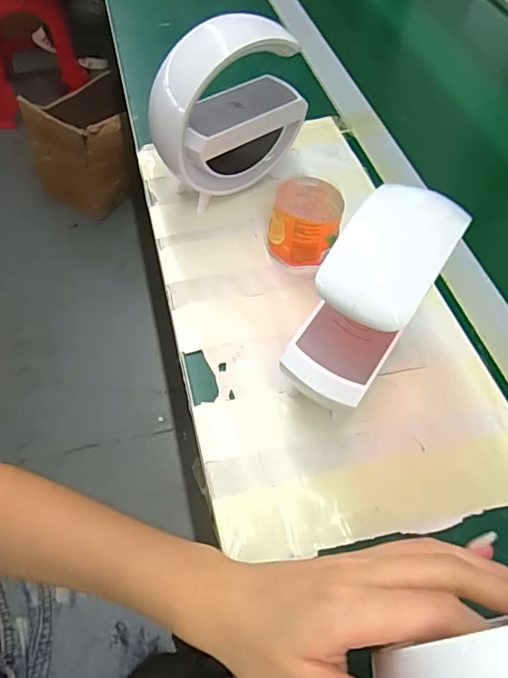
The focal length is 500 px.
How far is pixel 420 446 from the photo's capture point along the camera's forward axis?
0.387m

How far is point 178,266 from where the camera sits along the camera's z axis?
0.455 m

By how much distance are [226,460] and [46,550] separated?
0.133m

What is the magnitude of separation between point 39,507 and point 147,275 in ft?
3.410

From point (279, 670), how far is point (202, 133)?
0.386 m

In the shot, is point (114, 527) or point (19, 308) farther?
point (19, 308)

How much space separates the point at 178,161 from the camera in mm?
440

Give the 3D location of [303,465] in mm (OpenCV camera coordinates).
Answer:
(33, 89, 370)

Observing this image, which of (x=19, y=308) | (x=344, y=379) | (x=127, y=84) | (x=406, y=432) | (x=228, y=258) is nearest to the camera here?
(x=344, y=379)

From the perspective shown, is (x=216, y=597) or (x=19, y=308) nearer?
(x=216, y=597)

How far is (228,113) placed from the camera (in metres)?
0.448

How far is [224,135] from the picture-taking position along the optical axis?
1.406 feet

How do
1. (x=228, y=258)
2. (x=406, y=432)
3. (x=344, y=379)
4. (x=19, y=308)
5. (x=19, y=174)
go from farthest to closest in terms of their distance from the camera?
(x=19, y=174) → (x=19, y=308) → (x=228, y=258) → (x=406, y=432) → (x=344, y=379)

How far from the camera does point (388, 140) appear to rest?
576mm

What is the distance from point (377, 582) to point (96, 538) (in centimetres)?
16.8

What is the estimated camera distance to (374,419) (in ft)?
1.292

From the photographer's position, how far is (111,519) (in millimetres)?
325

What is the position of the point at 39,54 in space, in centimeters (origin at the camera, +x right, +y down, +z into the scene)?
(-79.7, -106.1, 169.7)

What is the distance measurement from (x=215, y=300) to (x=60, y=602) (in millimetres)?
293

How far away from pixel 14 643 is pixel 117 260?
1.061 meters

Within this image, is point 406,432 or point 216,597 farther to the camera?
point 406,432

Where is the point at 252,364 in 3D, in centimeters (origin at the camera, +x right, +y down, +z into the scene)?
(-0.4, 1.9, 41.2)

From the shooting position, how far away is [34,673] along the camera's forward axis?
15.89 inches
